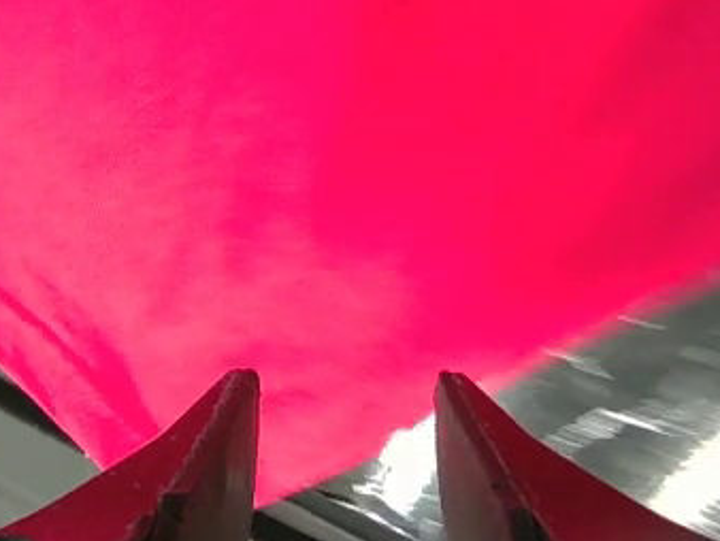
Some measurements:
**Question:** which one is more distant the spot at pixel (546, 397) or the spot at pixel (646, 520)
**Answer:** spot at pixel (546, 397)

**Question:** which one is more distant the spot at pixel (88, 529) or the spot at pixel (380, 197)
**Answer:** spot at pixel (380, 197)

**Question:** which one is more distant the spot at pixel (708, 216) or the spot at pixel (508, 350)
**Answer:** spot at pixel (508, 350)

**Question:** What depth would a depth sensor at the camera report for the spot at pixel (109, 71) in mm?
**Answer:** 183

